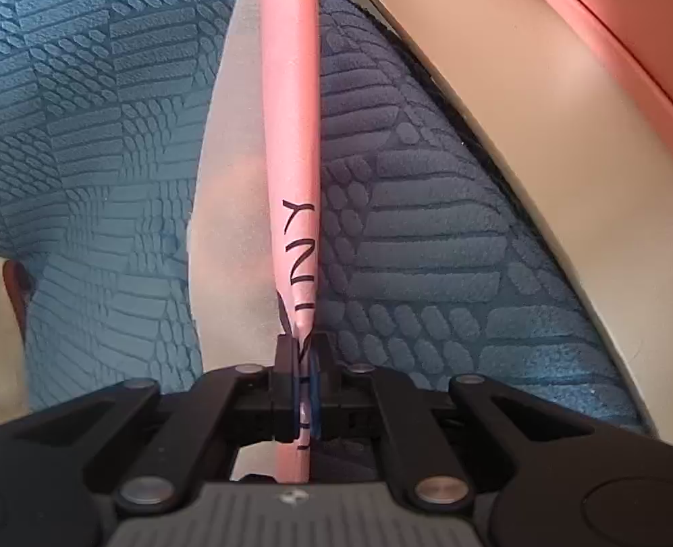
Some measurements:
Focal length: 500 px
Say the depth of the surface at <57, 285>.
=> ~36.6 cm
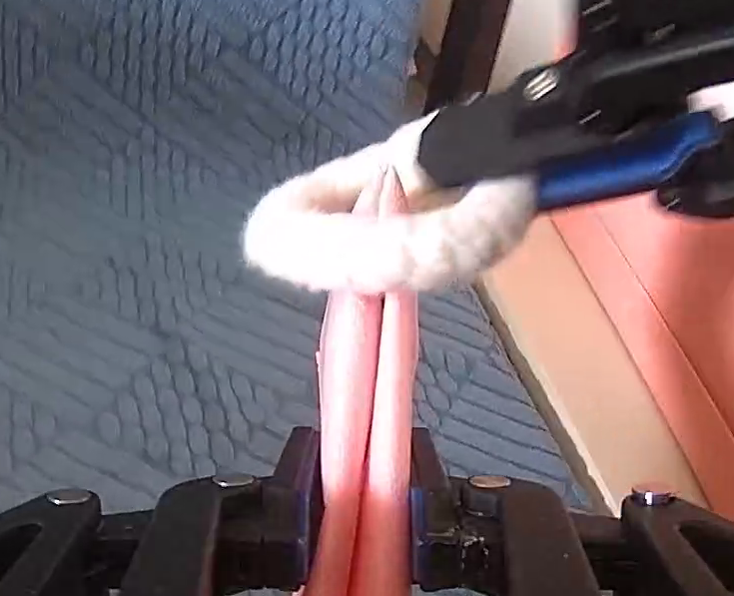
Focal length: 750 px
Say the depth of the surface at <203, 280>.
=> ~35.1 cm
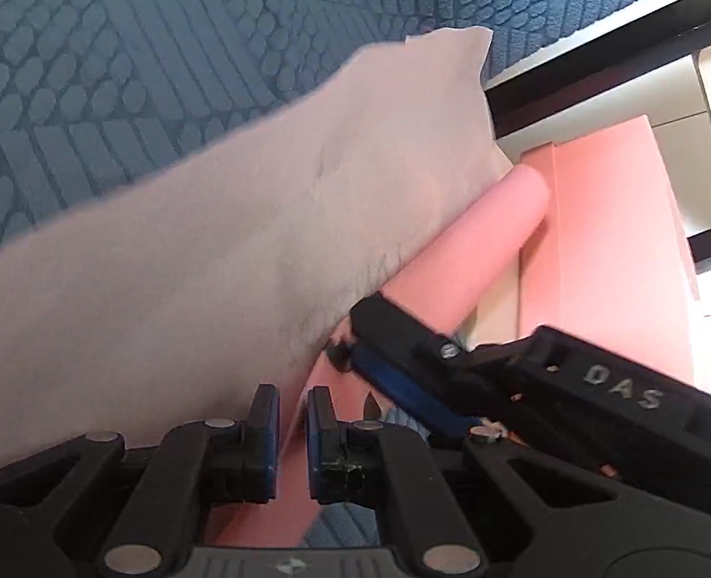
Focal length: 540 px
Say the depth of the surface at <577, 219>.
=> ~37.8 cm
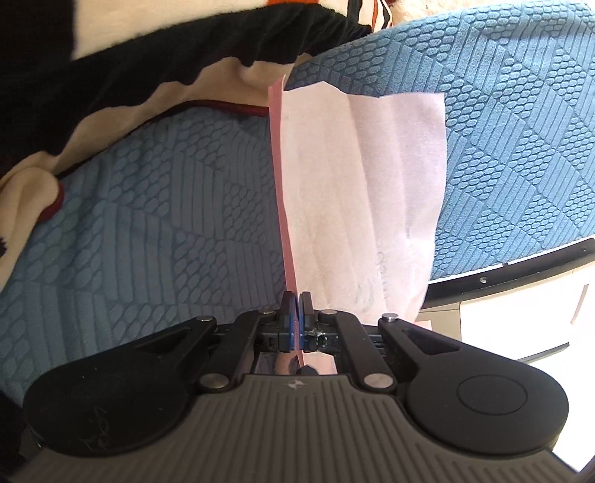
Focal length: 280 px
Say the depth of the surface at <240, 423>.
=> ~4.8 cm
